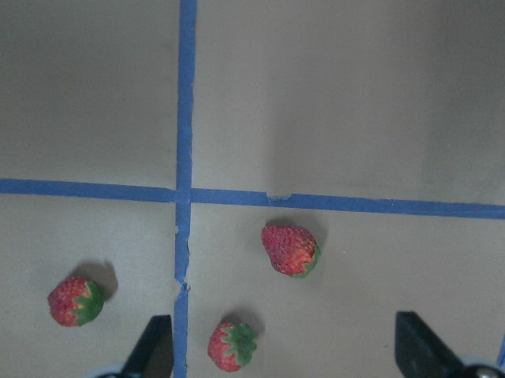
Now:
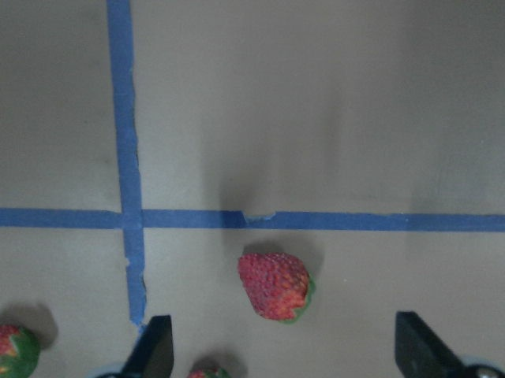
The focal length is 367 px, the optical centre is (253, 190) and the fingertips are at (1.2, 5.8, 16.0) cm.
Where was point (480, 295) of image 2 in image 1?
[454, 270]
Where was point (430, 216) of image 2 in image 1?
[411, 202]
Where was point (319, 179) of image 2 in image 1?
[325, 169]
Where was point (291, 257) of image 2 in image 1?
[302, 228]
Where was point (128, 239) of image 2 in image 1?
[179, 211]
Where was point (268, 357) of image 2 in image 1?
[282, 314]
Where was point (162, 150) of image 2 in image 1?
[210, 144]
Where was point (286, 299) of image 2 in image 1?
[298, 256]
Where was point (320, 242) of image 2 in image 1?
[325, 219]
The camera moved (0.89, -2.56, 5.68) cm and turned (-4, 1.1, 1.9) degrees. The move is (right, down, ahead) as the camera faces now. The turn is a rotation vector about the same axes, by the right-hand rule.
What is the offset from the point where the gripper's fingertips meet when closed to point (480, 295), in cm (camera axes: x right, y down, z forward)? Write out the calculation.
Match in image 1: (454, 270)
Lens distortion: small
Corrected for the turn = (454, 270) rotated by (4, -1.1, -1.9) degrees = (445, 236)
Disparity in y = 236 - 295 = -59 px
Pixels from centre = 236 - 190 = 46 px
Depth = (focal length * move down - pixels from centre * move ahead) / disparity = (367 * (-2.56) - 46 * 5.68) / (-59) = (-939.52 - 261.28) / (-59) = -1200.8 / (-59) = 20.4 cm
Right of the camera = (x - centre x) * depth / focal length = (480 - 253) * 20.4 / 367 = 12.6 cm
Down from the camera = (y - centre y) * depth / focal length = (295 - 190) * 20.4 / 367 = 5.8 cm
Offset = (right, down, depth) - fingertips = (12.6, 5.8, 20.4) - (1.2, 5.8, 16.0) = (11.4, 0.0, 4.4) cm
Between the fingers? no
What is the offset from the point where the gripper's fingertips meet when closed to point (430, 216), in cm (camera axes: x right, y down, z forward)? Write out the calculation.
Match in image 1: (411, 202)
Lens distortion: small
Corrected for the turn = (411, 202) rotated by (4, -1.1, -1.9) degrees = (403, 171)
Disparity in y = 171 - 216 = -45 px
Pixels from centre = 171 - 190 = -19 px
Depth = (focal length * move down - pixels from centre * move ahead) / disparity = (367 * (-2.56) - (-19) * 5.68) / (-45) = (-939.52 - (-107.92)) / (-45) = -831.6 / (-45) = 18.5 cm
Right of the camera = (x - centre x) * depth / focal length = (430 - 253) * 18.5 / 367 = 8.9 cm
Down from the camera = (y - centre y) * depth / focal length = (216 - 190) * 18.5 / 367 = 1.3 cm
Offset = (right, down, depth) - fingertips = (8.9, 1.3, 18.5) - (1.2, 5.8, 16.0) = (7.7, -4.5, 2.5) cm
Between the fingers? no
